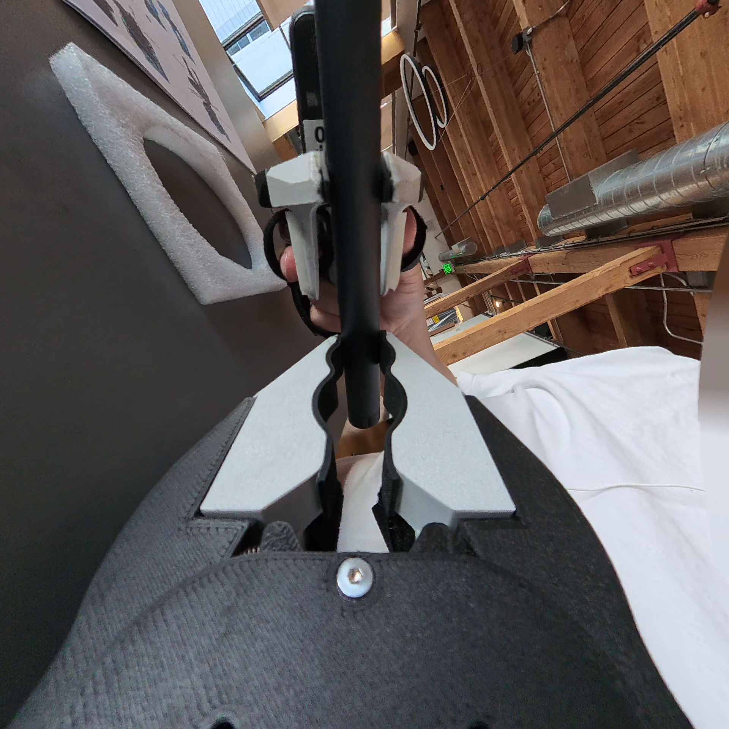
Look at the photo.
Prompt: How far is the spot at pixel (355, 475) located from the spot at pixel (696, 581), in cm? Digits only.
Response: 18.2

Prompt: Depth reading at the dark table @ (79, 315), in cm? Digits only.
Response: 9.8

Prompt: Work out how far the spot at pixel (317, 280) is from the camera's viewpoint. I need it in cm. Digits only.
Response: 14.4

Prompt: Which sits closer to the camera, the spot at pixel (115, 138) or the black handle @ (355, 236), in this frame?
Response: black handle @ (355, 236)

